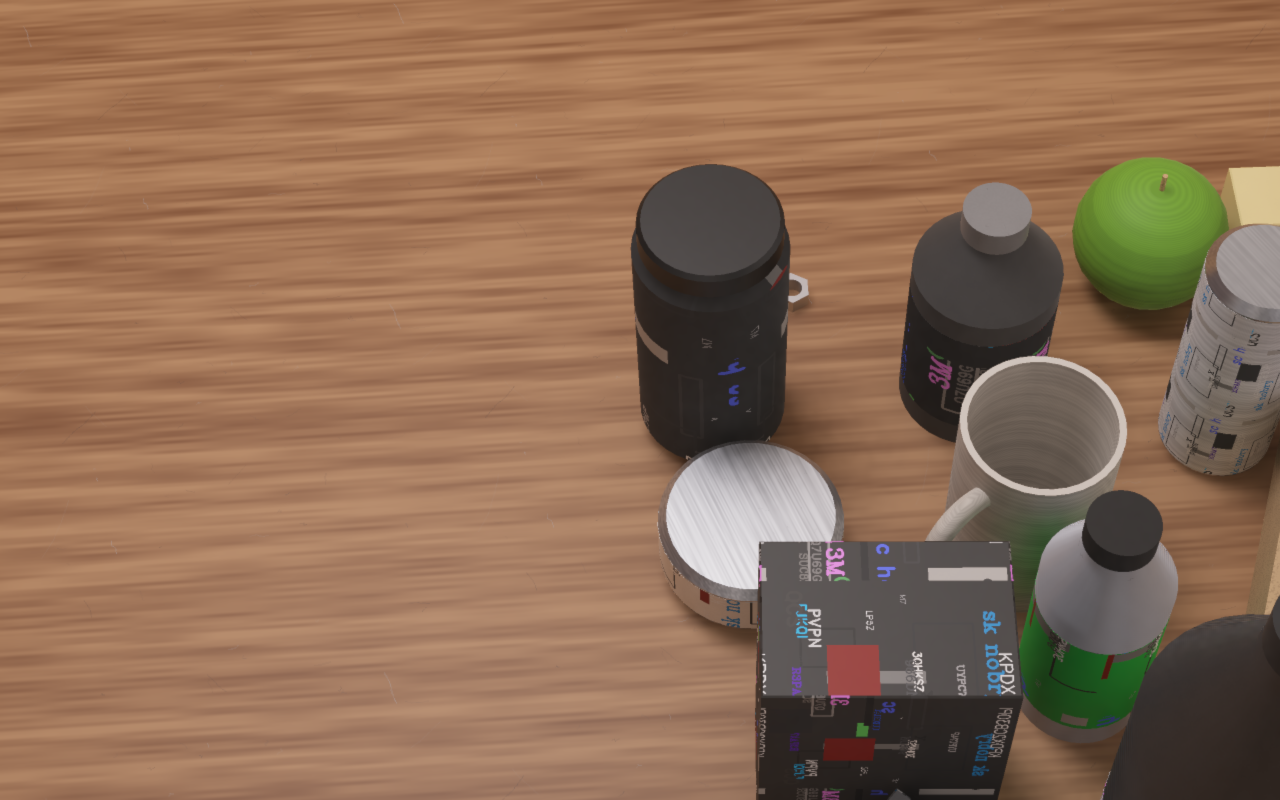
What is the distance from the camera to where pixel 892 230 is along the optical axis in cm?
113.3

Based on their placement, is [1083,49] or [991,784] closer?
[991,784]

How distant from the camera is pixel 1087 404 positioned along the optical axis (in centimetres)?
96.9

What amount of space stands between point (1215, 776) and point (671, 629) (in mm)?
358

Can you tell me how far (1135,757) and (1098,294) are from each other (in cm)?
42.2

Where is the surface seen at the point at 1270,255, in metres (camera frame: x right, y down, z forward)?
(0.272, -0.062, 0.950)

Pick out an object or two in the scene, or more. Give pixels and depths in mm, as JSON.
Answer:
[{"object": "jar", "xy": [710, 308], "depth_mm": 949}, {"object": "box", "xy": [885, 669], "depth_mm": 820}]

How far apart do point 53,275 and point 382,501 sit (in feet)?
0.743

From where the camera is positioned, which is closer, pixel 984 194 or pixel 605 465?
pixel 984 194

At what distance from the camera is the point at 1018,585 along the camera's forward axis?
0.989m

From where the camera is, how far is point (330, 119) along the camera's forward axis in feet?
3.895

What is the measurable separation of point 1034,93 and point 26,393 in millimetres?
547

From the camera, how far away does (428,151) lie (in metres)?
1.173

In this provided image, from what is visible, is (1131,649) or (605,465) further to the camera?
(605,465)

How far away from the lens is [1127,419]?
106.5cm

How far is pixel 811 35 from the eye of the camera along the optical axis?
1.208 metres

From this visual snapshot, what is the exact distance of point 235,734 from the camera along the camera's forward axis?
3.249ft

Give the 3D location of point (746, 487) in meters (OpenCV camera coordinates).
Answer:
(0.049, 0.040, 1.011)
